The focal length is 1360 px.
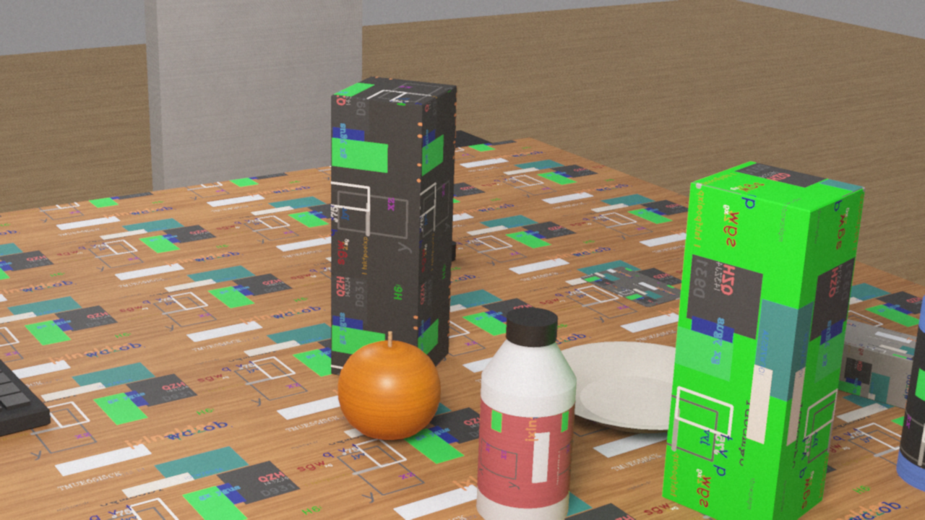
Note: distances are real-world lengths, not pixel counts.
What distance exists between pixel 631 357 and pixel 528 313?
247mm

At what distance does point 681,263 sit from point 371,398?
0.47 meters

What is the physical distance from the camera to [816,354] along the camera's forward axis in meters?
0.79

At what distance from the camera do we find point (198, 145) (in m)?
3.02

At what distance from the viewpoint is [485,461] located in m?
0.81

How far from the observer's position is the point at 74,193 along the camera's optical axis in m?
3.55

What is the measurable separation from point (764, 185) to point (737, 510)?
196 millimetres

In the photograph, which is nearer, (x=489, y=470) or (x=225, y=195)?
(x=489, y=470)

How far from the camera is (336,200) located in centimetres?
95.8

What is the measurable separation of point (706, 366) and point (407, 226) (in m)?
0.25

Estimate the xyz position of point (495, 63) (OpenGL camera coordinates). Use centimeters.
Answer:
(12.9, 76.8, -532.2)

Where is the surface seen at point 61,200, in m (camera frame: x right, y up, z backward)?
(-1.028, 0.153, -3.490)

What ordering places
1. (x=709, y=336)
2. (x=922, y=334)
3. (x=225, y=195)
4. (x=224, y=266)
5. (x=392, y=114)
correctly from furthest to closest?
(x=225, y=195) > (x=224, y=266) > (x=392, y=114) > (x=922, y=334) > (x=709, y=336)

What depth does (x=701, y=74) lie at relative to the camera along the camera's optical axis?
5266mm

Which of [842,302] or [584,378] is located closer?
[842,302]

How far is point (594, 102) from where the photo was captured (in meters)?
4.74

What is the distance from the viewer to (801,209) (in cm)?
73.7

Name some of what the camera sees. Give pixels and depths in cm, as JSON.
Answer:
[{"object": "box", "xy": [759, 341], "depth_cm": 77.3}, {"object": "card", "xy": [634, 286], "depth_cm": 119.8}]
